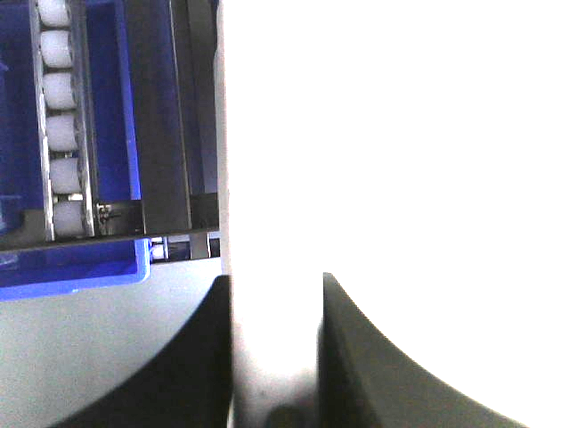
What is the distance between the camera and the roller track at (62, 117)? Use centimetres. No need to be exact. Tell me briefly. 37 cm from the camera.
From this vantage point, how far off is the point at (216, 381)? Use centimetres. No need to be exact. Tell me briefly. 8 cm, roughly.
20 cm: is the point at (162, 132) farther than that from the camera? yes
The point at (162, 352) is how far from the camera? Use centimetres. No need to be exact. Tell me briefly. I'd estimate 8 cm.
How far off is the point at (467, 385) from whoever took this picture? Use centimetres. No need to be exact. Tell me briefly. Estimated at 31 cm.
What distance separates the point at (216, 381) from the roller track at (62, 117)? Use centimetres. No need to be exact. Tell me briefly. That's roughly 35 cm.
